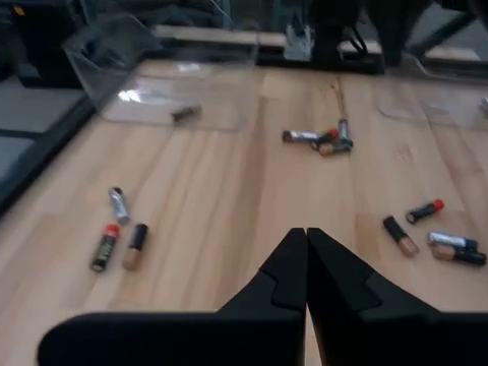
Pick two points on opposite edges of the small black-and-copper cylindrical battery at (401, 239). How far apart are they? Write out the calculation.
True size ≈ 4.9 cm
Edge pixels: (384, 219), (414, 255)
Apparent size = √((414 − 384)² + (255 − 219)²) = 47 px
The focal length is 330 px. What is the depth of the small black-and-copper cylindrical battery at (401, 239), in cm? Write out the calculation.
Distance = focal length × true size ÷ apparent size = 330 × 4.9 ÷ 47 = 34.4 cm
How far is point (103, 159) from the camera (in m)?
0.43
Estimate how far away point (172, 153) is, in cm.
44.4
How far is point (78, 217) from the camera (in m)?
0.36
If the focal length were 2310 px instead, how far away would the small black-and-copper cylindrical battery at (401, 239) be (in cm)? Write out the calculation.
Distance = focal length × true size ÷ apparent size = 2310 × 4.9 ÷ 47 = 240.8 cm
